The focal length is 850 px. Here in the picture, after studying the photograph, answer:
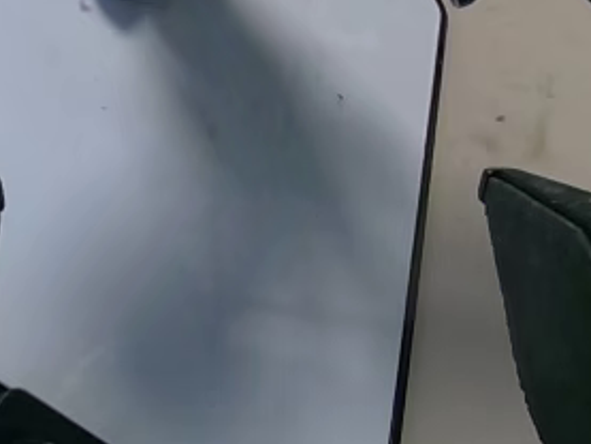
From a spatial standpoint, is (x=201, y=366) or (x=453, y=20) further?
(x=453, y=20)

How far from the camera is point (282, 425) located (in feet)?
0.754

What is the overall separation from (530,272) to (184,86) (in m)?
0.158

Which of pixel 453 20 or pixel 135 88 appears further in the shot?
pixel 453 20

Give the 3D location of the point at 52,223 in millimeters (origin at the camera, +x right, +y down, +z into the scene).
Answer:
(-58, 0, 197)

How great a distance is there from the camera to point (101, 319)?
0.198 meters

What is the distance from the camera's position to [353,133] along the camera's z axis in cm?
30.9

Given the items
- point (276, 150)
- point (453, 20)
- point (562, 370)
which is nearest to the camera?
point (562, 370)

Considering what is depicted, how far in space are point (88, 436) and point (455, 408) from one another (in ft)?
0.436

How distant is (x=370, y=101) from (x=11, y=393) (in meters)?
0.197

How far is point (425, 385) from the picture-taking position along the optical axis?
279mm

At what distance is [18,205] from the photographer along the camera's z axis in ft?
0.625

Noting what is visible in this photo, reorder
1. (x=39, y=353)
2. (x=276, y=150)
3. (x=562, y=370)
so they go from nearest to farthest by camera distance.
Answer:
1. (x=562, y=370)
2. (x=39, y=353)
3. (x=276, y=150)

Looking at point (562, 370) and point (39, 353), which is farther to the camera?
point (39, 353)

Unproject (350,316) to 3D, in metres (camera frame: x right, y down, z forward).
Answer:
(0.016, 0.029, 0.269)

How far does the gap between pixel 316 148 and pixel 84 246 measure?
0.110 m

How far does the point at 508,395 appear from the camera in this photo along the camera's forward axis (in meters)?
0.278

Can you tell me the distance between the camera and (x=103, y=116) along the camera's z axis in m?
0.221

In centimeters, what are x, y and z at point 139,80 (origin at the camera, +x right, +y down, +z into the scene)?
(-4.4, -4.1, 23.7)

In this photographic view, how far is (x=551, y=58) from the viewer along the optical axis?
38.9 cm

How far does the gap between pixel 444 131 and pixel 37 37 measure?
19.1 centimetres

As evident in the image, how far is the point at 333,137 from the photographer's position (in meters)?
0.299
